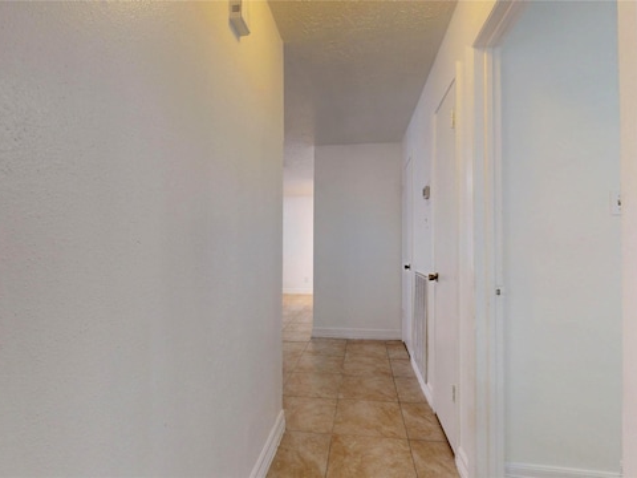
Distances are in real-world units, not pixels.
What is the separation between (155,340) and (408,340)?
2.92 metres

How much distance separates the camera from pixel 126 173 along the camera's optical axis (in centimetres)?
66

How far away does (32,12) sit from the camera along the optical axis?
1.52ft

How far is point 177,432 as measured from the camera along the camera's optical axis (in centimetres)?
84

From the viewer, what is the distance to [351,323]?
3749 mm

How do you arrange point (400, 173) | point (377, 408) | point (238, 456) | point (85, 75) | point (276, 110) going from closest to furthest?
point (85, 75), point (238, 456), point (276, 110), point (377, 408), point (400, 173)

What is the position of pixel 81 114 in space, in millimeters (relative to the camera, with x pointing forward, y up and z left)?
(549, 207, 394)

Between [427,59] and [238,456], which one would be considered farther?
[427,59]

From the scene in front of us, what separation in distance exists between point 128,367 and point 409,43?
2.08m

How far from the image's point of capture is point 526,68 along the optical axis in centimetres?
148

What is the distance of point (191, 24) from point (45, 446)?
99 centimetres

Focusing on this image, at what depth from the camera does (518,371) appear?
147 cm

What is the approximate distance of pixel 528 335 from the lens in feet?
4.83

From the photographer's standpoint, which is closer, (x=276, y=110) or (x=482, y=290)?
(x=482, y=290)

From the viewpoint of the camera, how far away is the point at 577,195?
146 centimetres

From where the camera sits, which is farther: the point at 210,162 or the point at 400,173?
the point at 400,173

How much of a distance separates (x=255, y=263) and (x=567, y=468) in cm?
167

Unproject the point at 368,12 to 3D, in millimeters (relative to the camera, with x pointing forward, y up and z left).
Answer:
(1653, 1149, -254)

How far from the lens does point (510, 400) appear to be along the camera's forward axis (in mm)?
1464

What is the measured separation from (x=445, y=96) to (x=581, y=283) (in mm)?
1166

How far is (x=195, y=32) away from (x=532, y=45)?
4.80 feet

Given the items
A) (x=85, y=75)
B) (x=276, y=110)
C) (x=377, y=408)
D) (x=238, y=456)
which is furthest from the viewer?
(x=377, y=408)

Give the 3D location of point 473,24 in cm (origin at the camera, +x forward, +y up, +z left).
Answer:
(138, 91, -66)
